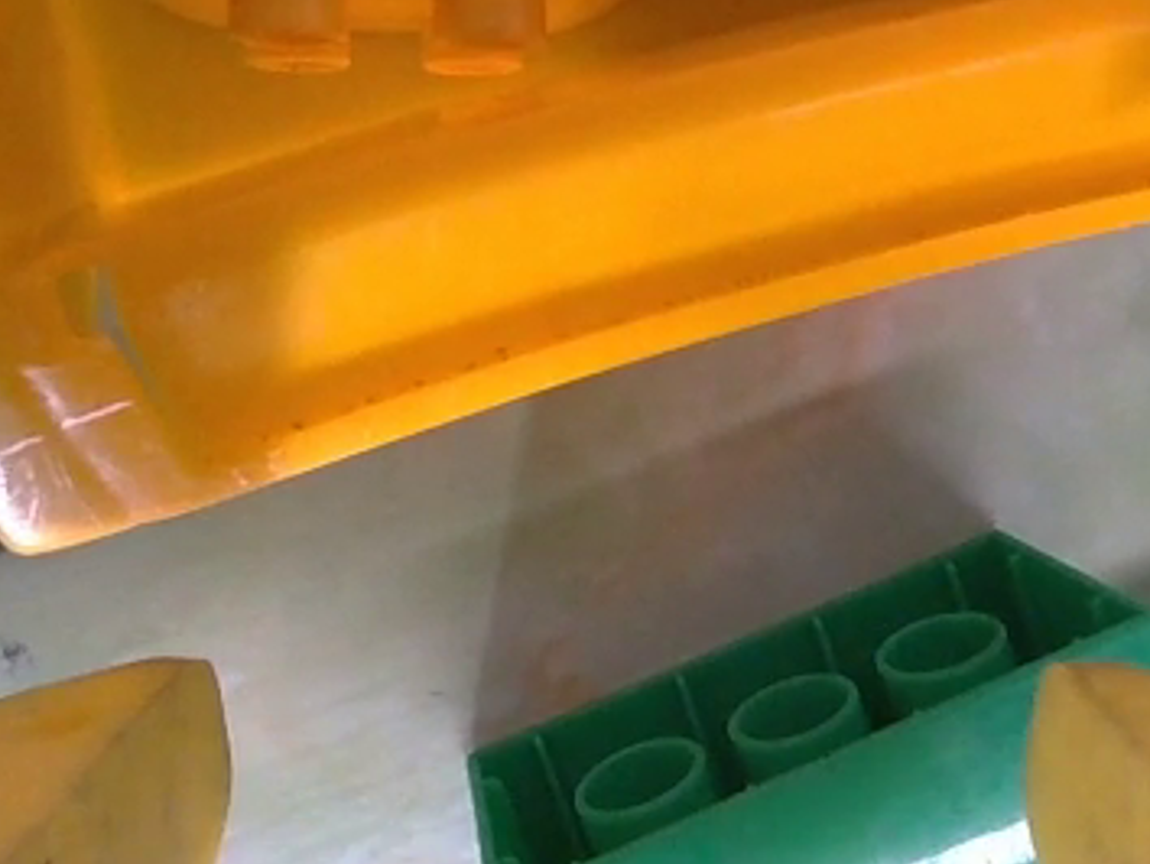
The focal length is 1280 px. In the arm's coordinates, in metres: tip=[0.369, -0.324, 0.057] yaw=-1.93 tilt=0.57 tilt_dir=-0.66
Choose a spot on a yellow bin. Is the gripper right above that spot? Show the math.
Yellow bin: pixel (131, 277)
Where the gripper would land: (554, 539)
Offset right in the picture ≈ -0.034 m
Offset up in the picture ≈ 0.027 m
Picture right, in the arm's axes = (cos(yaw), sin(yaw)) = (cos(-1.93), sin(-1.93)) = (-0.352, -0.936)
Picture up, in the arm's axes = (-sin(yaw), cos(yaw)) = (0.936, -0.352)
Move = offset right × picture right + offset up × picture up = -0.034 × (-0.352, -0.936) + 0.027 × (0.936, -0.352) = (0.037, 0.022) m
Target = tip + move = (0.369, -0.324) + (0.037, 0.022) = (0.406, -0.302) m
Distance to move = √(0.037² + 0.022²) = 0.043 m
Lined up (within 0.02 m)? 0.043 ≥ 0.02, so no
